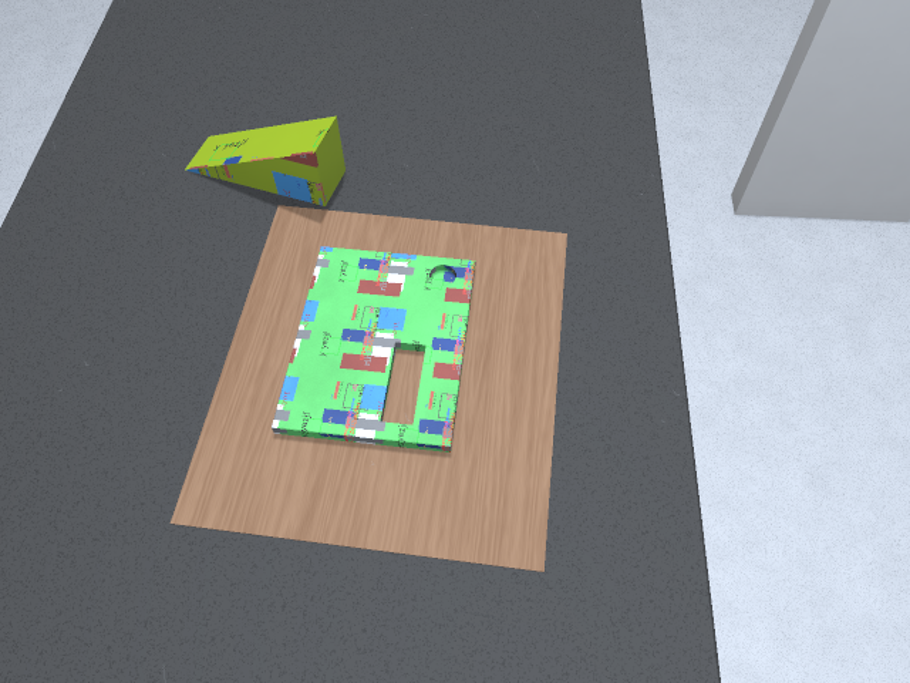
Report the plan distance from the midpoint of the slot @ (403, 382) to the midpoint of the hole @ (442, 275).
around 3.6 in

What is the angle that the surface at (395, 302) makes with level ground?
around 0 deg

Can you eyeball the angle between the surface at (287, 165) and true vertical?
around 0 deg

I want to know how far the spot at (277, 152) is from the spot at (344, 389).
around 7.7 in

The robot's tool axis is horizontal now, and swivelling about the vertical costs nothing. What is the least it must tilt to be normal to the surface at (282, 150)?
around 66 deg

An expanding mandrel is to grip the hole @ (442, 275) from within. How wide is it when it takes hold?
around 0.8 in

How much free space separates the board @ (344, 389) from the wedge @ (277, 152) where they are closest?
around 1.9 in

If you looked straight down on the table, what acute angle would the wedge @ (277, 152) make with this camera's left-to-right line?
around 19 deg

